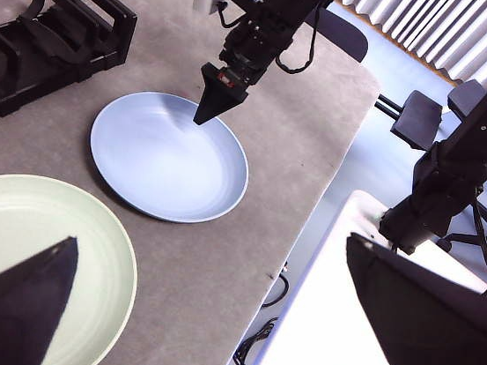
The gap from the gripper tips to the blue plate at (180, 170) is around 37.1 centimeters.
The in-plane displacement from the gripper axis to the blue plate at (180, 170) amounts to 4.1 centimeters left and 10.7 centimeters down.
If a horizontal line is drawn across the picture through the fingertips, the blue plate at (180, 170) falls above it.
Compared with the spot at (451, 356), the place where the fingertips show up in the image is higher.
